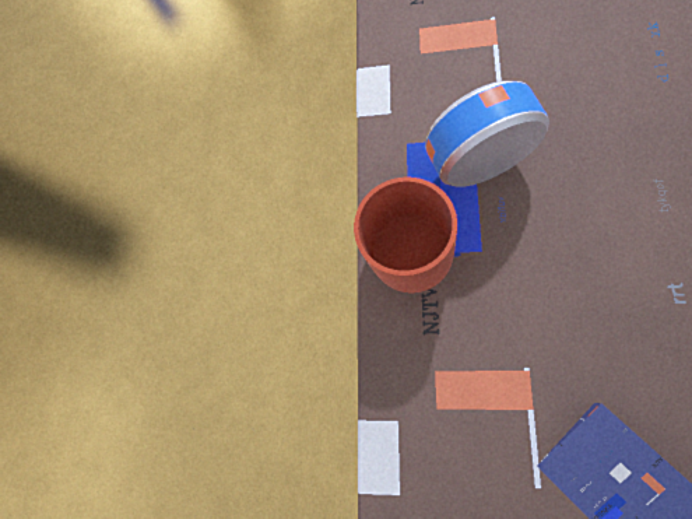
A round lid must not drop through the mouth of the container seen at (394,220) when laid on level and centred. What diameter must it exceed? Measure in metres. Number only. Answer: 0.063
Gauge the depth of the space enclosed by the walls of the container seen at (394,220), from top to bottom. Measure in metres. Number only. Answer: 0.064
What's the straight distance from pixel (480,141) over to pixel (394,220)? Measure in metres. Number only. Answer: 0.100
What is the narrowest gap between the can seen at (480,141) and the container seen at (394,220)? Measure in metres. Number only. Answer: 0.017
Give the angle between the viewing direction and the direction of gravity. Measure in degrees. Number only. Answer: 19
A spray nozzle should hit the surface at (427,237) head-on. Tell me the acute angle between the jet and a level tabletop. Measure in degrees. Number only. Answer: 90
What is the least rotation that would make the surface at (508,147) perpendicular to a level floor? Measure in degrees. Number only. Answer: 0
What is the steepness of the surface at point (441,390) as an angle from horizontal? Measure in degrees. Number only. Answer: 0
